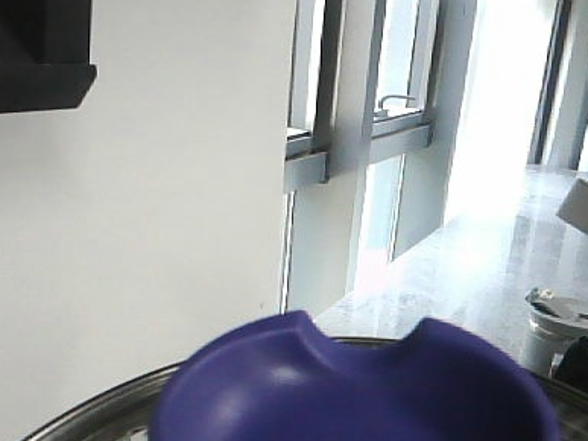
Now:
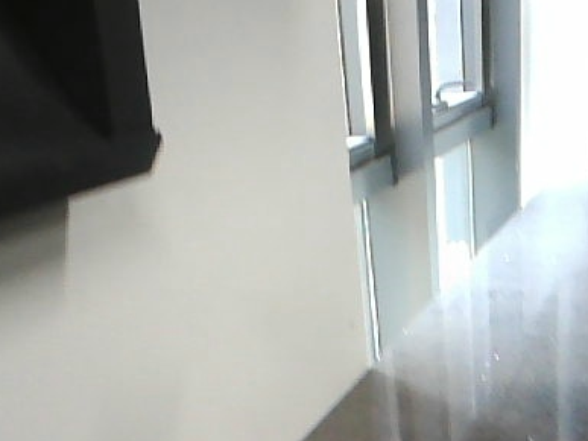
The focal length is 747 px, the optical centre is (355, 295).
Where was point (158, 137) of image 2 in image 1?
[93, 69]
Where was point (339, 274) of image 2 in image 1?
[257, 254]
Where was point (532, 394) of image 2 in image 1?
hidden
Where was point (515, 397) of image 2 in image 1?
hidden
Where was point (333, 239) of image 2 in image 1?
[256, 217]
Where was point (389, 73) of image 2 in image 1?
[337, 72]
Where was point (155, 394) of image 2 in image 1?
[46, 339]
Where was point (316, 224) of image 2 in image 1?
[242, 199]
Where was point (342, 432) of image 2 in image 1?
hidden
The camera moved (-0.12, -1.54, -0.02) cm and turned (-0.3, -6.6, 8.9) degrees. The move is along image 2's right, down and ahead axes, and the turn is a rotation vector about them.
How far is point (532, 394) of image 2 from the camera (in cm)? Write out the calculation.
Match in image 1: hidden, so can't triangulate
Depth: about 77.9 cm
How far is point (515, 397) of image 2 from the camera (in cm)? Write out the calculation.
Match in image 1: hidden, so can't triangulate
Depth: about 77.5 cm
